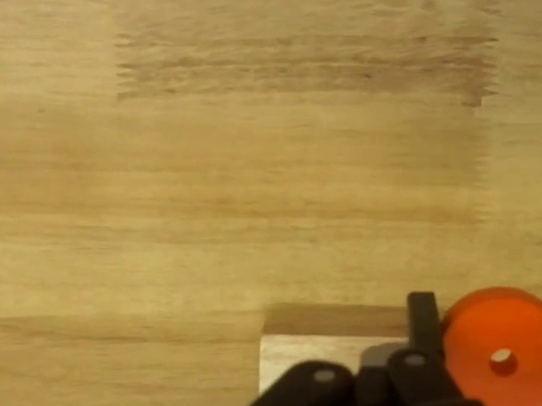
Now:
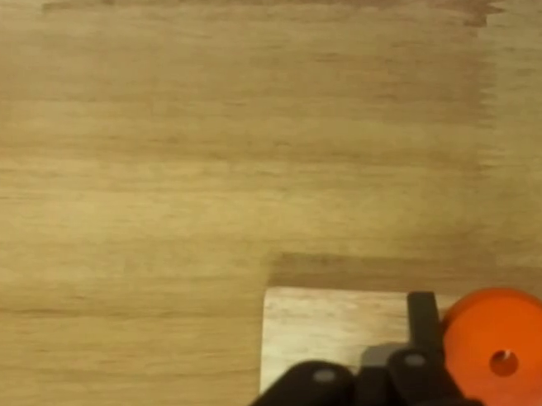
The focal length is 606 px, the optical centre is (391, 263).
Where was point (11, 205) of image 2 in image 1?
[92, 255]
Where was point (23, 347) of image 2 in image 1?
[102, 367]
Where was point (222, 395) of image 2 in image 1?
hidden
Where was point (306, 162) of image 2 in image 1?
[331, 218]
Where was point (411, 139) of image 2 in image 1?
[417, 199]
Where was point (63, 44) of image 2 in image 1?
[134, 126]
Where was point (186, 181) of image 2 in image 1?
[232, 234]
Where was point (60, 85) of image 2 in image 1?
[132, 158]
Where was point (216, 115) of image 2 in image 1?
[257, 181]
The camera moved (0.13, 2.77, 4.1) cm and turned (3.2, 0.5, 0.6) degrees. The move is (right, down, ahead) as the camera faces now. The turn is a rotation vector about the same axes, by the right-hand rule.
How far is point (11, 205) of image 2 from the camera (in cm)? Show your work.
Match in image 1: (92, 255)
Lens distortion: small
Without the rotation = (92, 255) rotated by (-3.2, -0.5, -0.6) degrees = (85, 292)
Disparity in y = 292 - 205 = 87 px
Pixels from centre = 292 - 263 = 29 px
Depth = (focal length · move down - pixels from centre · move ahead) / disparity = (606 · 2.77 - 29 · 4.1) / 87 = (1678.62 - 118.9) / 87 = 1559.72 / 87 = 17.9 cm
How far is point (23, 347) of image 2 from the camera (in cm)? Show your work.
Match in image 1: (102, 367)
Lens distortion: small
Without the rotation = (102, 367) rotated by (-3.2, -0.5, -0.6) degrees = (93, 406)
Disparity in x = 93 - 23 = 70 px
Pixels from centre = 93 - 391 = -298 px
Depth = (focal length · move right - pixels from centre · move ahead) / disparity = (606 · 0.13 - (-298) · 4.1) / 70 = (78.78 - (-1221.8)) / 70 = 1300.58 / 70 = 18.6 cm
